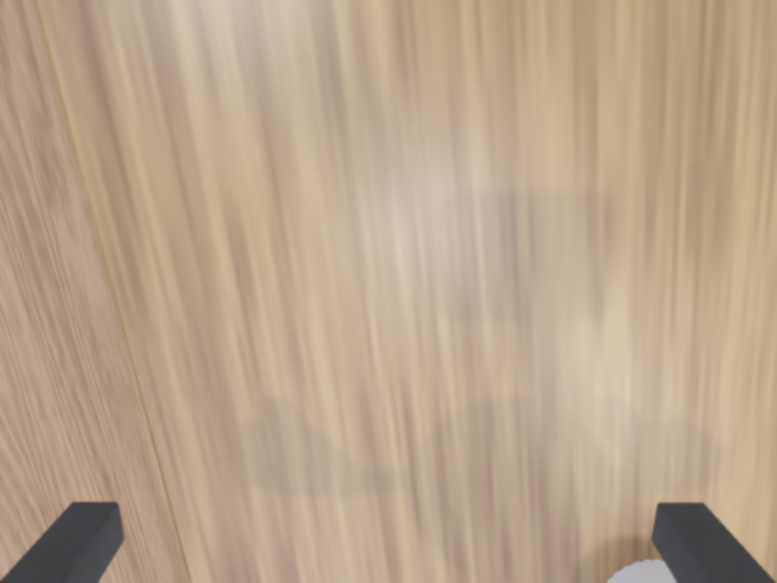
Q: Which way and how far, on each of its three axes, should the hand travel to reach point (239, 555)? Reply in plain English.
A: Roughly 0.057 metres to the left, 0.087 metres down and 0.087 metres forward.
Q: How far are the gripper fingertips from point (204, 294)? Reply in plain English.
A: Distance is 0.108 metres.
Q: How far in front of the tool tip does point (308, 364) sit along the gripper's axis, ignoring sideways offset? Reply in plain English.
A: That'd be 0.089 metres.
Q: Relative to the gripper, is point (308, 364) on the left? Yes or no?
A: Yes
